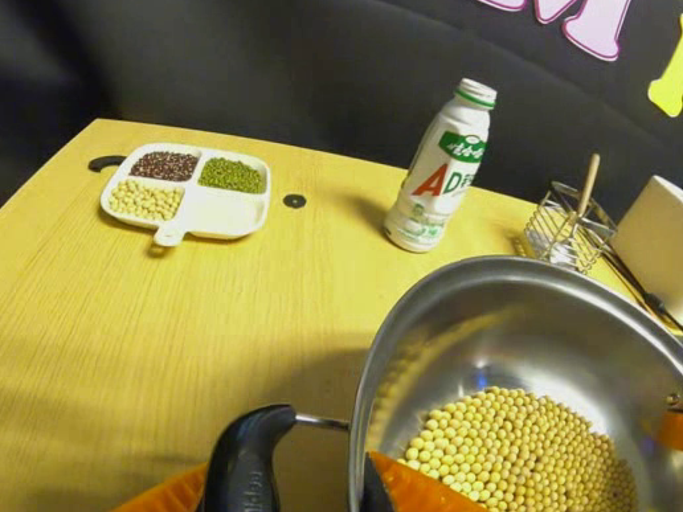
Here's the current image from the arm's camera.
Distance of the wooden table at pixel (66, 368) from the lens?
(A) 16.9 inches
(B) 8.5 inches

B

Distance of the steel pot at pixel (542, 341) from the lens?
(A) 2.4 inches
(B) 10.1 inches
(C) 20.6 inches
(D) 5.0 inches

B

Distance of the surface at (66, 383) from the lens?
(A) 3.8 inches
(B) 8.2 inches

B

